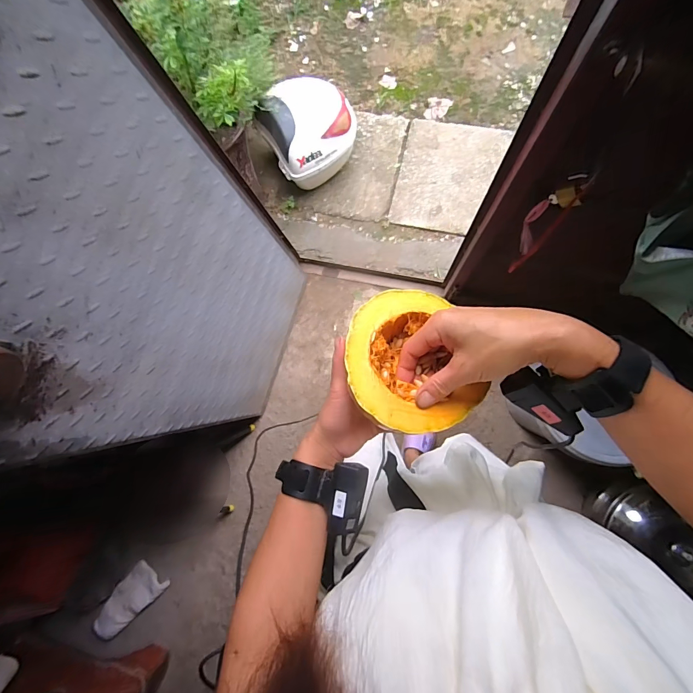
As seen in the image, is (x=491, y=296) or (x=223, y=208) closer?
(x=223, y=208)

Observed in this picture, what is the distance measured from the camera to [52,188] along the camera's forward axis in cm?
43.8

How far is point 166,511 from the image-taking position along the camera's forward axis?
4.834ft

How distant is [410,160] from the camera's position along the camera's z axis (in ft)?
5.15

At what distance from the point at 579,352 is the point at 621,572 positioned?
5.70 inches

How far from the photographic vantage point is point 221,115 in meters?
0.93

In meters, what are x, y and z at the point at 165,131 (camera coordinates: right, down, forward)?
(-0.290, -0.344, 0.578)

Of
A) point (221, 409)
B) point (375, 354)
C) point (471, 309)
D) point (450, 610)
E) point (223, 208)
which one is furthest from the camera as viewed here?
point (221, 409)

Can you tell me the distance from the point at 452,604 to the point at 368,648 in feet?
0.21

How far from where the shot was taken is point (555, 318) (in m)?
0.27

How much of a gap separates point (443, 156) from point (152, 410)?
4.835 feet

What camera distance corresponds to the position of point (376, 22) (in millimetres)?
1815

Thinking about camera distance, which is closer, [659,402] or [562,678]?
[562,678]

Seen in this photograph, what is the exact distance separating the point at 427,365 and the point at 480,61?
2.05 m

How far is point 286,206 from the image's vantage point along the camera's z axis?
63.38 inches

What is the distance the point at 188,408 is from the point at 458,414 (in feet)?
2.47

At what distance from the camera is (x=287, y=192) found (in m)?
1.64

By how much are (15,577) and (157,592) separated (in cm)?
46.7

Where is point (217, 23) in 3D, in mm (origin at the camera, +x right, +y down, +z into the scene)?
(-417, -1040, 1161)

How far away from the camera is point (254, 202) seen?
3.222 ft

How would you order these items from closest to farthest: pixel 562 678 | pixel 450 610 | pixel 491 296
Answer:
1. pixel 562 678
2. pixel 450 610
3. pixel 491 296

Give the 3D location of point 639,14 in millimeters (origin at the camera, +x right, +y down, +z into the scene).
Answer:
(467, -530, 575)

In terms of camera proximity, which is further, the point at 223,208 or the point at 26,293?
the point at 223,208
